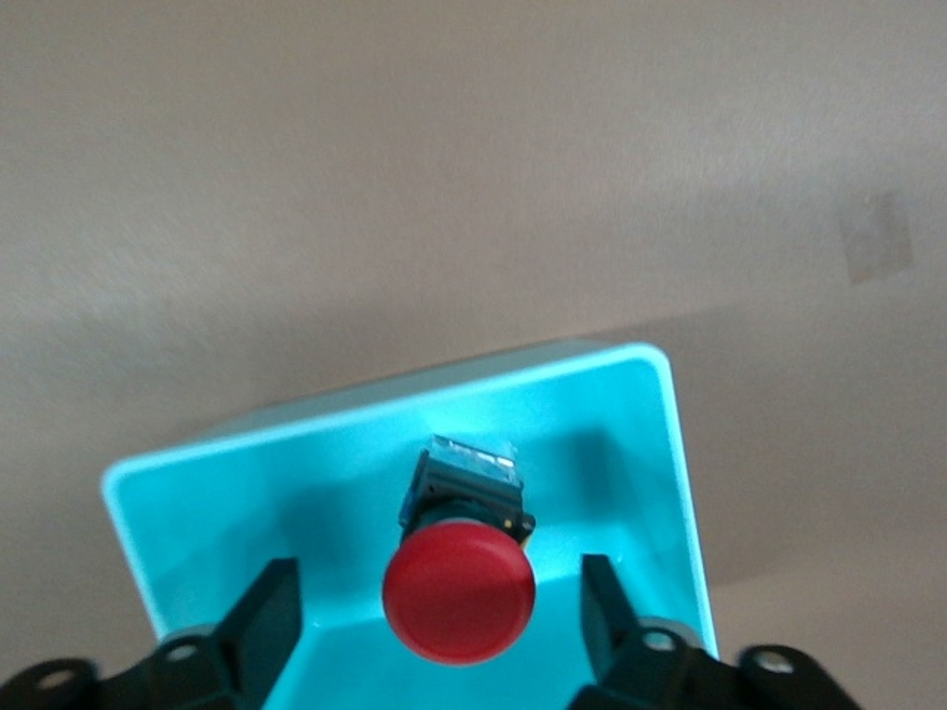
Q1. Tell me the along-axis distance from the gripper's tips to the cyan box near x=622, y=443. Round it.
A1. 3 cm

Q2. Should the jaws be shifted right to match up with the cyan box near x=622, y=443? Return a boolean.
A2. True

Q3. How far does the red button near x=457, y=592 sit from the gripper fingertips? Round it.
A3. 3 cm

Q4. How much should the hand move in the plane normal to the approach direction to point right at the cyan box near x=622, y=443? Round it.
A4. 6 cm to the right / 3 cm up

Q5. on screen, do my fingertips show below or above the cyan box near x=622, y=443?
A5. Below

